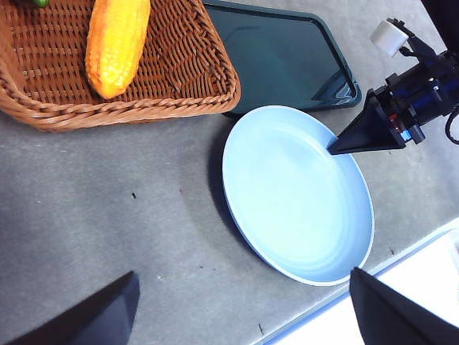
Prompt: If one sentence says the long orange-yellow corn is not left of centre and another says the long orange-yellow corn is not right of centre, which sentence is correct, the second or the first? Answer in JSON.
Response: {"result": "the second"}

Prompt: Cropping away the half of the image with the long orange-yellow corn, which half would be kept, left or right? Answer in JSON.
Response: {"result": "right"}

